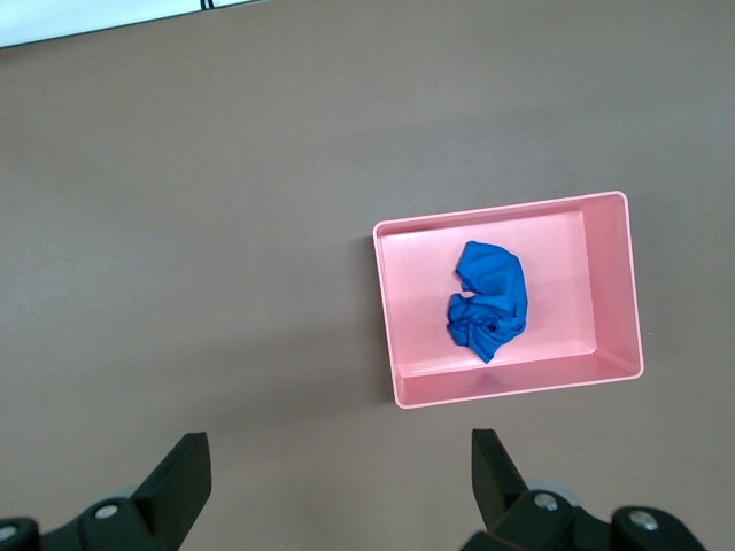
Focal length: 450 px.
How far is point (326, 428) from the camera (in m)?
0.677
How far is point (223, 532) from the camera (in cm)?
69.0
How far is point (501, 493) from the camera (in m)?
0.115
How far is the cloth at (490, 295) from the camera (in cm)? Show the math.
Actual span ≈ 16.0 cm
Edge pixels: (478, 355), (501, 248)
Apparent span = √((501 - 478)² + (355 - 248)²) = 109 px
Distance = focal length · actual span / apparent span = 450 · 16.0 / 109 = 66.1 cm
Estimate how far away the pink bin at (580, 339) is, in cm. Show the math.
Actual span ≈ 33.7 cm
Edge pixels: (385, 316), (634, 283)
Apparent span = √((634 - 385)² + (316 - 283)²) = 251 px
Distance = focal length · actual span / apparent span = 450 · 33.7 / 251 = 60.4 cm
